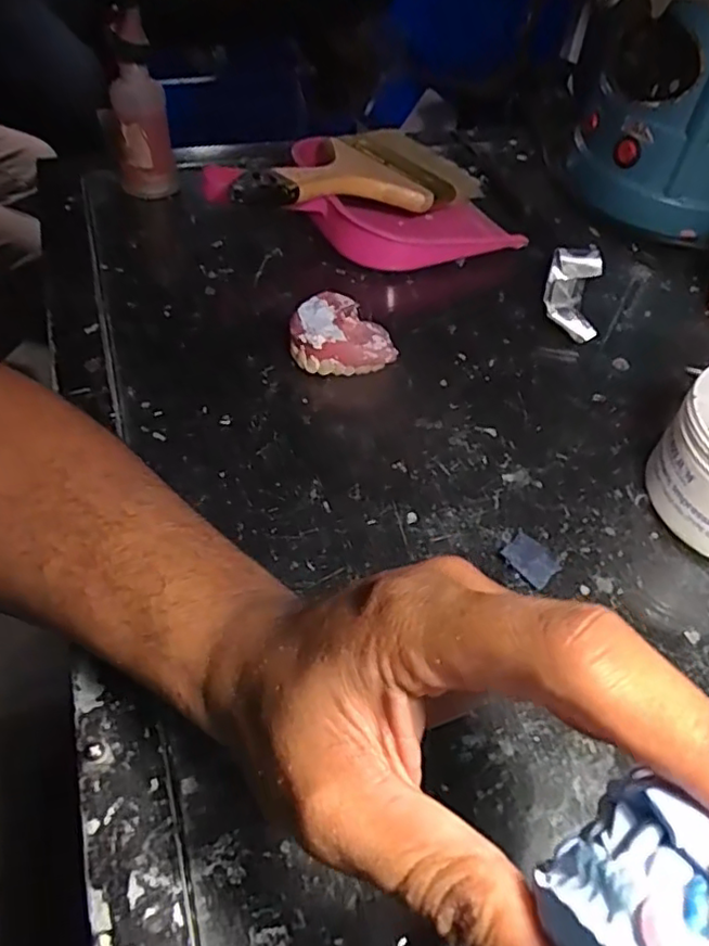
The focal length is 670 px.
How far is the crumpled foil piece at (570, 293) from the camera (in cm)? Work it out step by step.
Edges: (591, 246), (582, 343)
Physical size across the view ≈ 6.4 cm
Size in the image = √((591 - 582)² + (343 - 246)²) = 97 px
Depth = focal length · physical size / size in the image = 670 · 6.4 / 97 = 44.2 cm
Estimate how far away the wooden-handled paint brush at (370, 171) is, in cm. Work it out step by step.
Edges: (239, 175), (480, 188)
Physical size across the view ≈ 16.8 cm
Size in the image = √((480 - 239)² + (188 - 175)²) = 241 px
Depth = focal length · physical size / size in the image = 670 · 16.8 / 241 = 46.7 cm
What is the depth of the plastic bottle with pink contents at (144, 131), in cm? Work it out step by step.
Edges: (133, 63), (152, 199)
Physical size across the view ≈ 9.8 cm
Size in the image = √((152 - 133)² + (199 - 63)²) = 137 px
Depth = focal length · physical size / size in the image = 670 · 9.8 / 137 = 47.9 cm
